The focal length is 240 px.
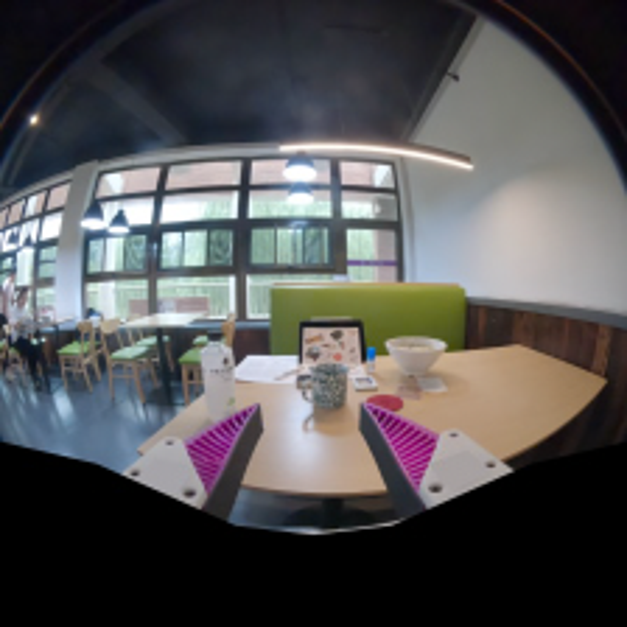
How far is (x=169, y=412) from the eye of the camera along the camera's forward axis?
1.808 m

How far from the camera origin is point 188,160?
2809mm

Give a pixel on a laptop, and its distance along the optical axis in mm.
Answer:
[331, 342], 922 mm

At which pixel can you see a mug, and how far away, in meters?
[326,387], 0.533 meters

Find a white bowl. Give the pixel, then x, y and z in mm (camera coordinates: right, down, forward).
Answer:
(415,356), at (298, 132, 674)

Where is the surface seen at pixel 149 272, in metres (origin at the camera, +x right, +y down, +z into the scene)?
(-2.368, -0.562, 2.885)

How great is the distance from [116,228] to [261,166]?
2251 millimetres

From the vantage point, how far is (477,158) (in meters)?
1.392

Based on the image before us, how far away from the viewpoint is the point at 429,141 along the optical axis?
2.097 meters

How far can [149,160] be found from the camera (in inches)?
96.31

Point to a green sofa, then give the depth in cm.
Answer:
[365,306], 152.1 cm

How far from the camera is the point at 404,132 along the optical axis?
2538 millimetres

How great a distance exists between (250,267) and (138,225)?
1.904 meters

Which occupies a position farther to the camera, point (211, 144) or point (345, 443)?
point (211, 144)

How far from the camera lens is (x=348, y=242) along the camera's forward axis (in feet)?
11.011

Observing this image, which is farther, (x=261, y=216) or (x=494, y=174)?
(x=261, y=216)

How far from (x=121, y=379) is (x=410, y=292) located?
11.059 feet

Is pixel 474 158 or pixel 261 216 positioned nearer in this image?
pixel 474 158

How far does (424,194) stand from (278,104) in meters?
2.156

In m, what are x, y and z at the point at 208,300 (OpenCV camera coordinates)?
(-1.507, -0.159, 3.236)

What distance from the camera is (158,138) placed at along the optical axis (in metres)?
2.198
